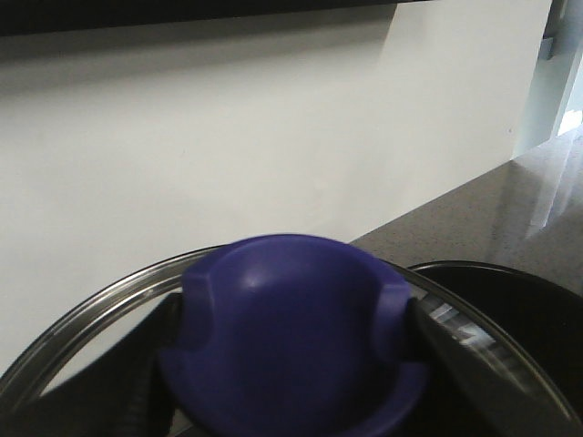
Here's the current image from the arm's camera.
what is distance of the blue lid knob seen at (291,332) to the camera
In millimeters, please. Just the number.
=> 108
